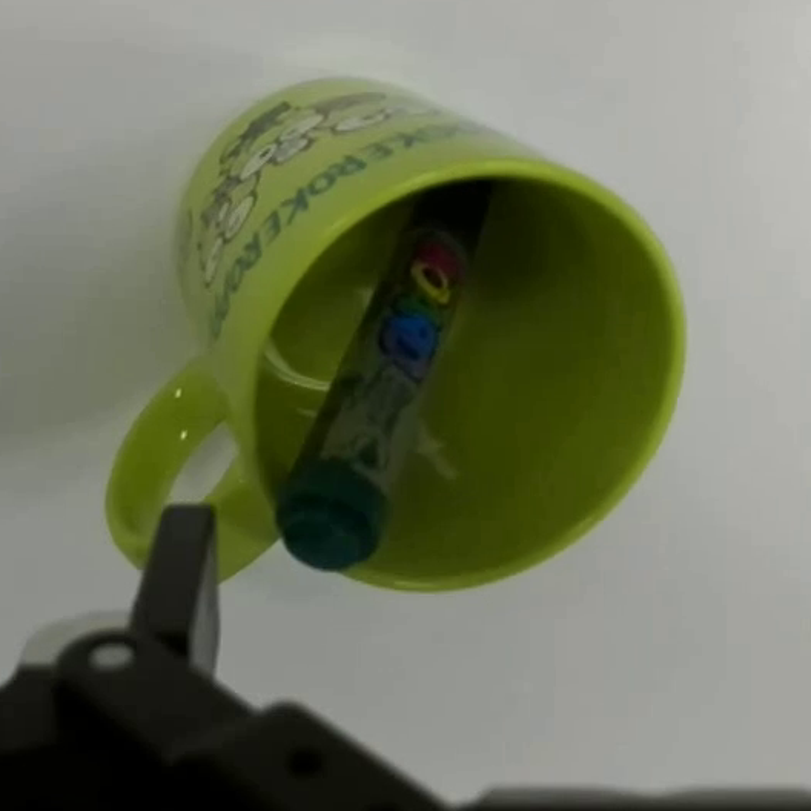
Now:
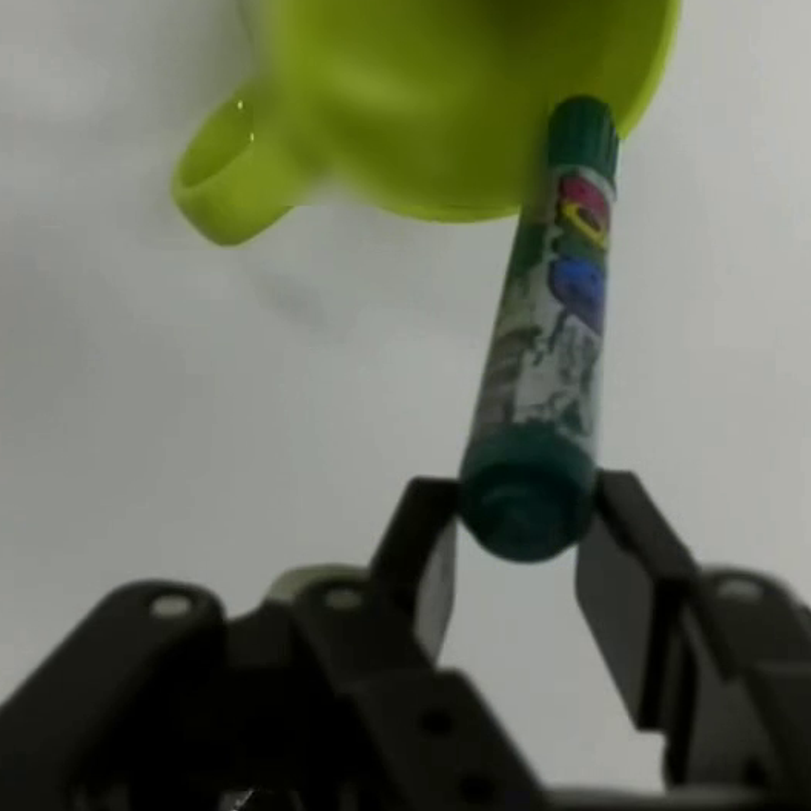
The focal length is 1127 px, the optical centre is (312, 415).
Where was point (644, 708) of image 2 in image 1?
on the gripper
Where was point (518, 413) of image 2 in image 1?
moved
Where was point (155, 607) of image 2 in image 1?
on the gripper
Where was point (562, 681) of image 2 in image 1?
on the gripper
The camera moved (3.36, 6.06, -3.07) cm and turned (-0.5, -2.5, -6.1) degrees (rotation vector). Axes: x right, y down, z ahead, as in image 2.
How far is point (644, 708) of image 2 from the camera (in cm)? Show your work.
In image 1: it moves with the camera, so can't triangulate
Depth by eye: about 13.2 cm
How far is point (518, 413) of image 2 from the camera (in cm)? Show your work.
In image 1: it moved, so can't triangulate
Depth by eye: about 15.9 cm
